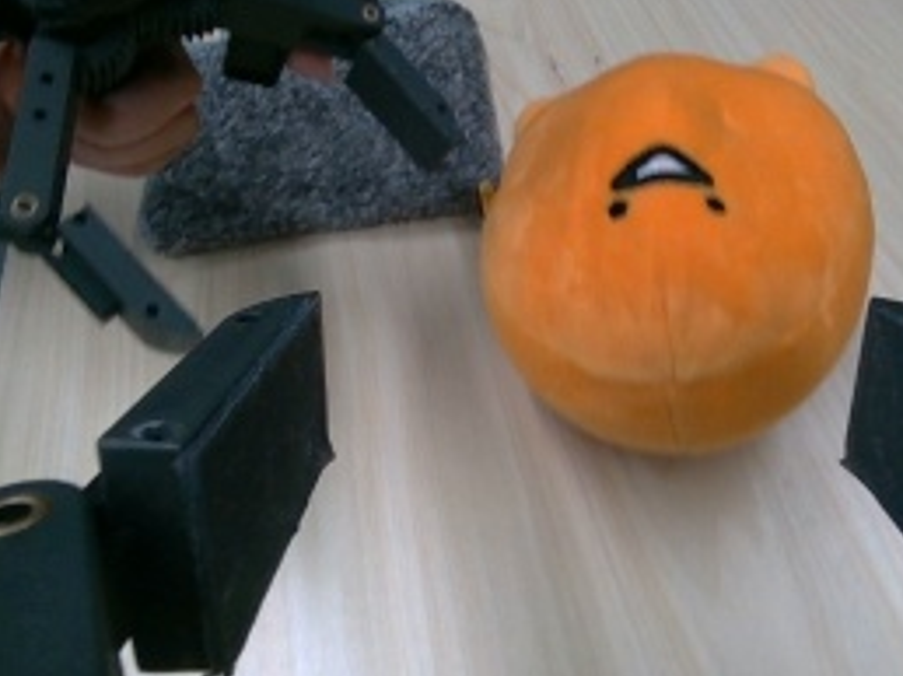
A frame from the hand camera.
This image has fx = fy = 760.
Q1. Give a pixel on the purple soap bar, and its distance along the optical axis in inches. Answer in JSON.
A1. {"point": null, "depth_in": null}

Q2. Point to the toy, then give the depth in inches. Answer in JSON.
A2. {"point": [680, 253], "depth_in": 7.6}

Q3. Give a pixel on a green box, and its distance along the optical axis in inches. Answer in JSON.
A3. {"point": null, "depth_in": null}

